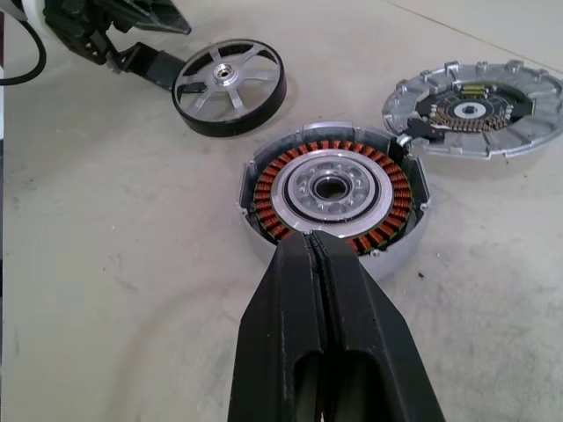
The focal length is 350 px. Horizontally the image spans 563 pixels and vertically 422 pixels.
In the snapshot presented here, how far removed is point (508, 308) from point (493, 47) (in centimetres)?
21.2

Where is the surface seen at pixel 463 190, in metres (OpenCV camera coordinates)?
(0.098, -0.011, 0.183)

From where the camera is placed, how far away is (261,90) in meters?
0.25

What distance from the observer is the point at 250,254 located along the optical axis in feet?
0.57

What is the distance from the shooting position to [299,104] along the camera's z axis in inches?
9.66

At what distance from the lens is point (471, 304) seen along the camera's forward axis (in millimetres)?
144

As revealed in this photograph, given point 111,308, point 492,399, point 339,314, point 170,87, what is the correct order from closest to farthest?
point 339,314
point 492,399
point 111,308
point 170,87

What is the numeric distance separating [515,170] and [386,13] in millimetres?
200

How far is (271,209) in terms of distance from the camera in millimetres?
168

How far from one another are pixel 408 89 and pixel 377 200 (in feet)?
0.29

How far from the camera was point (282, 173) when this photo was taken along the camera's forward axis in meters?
0.18

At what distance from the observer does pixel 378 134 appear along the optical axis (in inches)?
7.23

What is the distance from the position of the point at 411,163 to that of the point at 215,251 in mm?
107

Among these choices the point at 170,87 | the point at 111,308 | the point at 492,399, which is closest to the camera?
the point at 492,399

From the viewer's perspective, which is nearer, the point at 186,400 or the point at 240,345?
the point at 240,345

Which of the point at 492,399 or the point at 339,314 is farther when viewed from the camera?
the point at 492,399

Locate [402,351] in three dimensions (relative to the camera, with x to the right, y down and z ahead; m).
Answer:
(0.022, 0.024, 0.060)

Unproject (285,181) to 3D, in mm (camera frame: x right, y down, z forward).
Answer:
(4, -15, 174)

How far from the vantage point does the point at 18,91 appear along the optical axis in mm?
287

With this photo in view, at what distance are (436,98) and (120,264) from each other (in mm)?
198

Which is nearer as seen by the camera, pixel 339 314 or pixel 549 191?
pixel 339 314

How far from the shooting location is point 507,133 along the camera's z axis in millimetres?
160
